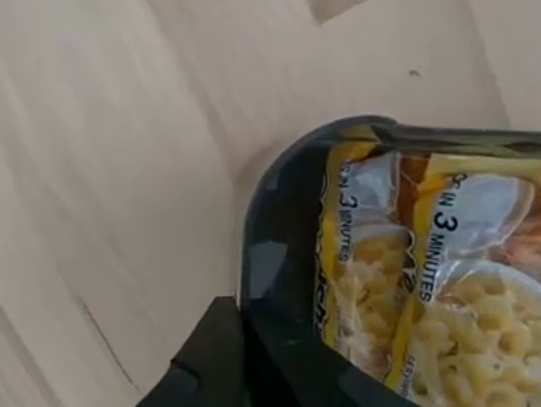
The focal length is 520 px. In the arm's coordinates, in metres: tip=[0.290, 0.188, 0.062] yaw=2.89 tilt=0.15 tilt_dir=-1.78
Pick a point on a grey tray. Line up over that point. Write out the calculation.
Grey tray: pixel (290, 255)
Where the gripper would land: (235, 250)
Offset right in the picture: about 0.019 m
Offset up in the picture: about 0.000 m
Picture right, in the arm's axes = (cos(yaw), sin(yaw)) = (cos(2.89), sin(2.89)) = (-0.969, 0.249)
Picture up, in the arm's axes = (-sin(yaw), cos(yaw)) = (-0.249, -0.969)
Move = offset right * picture right + offset up * picture up = 0.019 * (-0.969, 0.249) + 0.000 * (-0.249, -0.969) = (-0.018, 0.005) m
Target = tip + move = (0.290, 0.188) + (-0.018, 0.005) = (0.272, 0.193) m
Distance to move = sqrt((-0.018)^2 + 0.005^2) = 0.019 m
Lined up to begin with (within 0.02 m)? 0.019 < 0.02, so yes
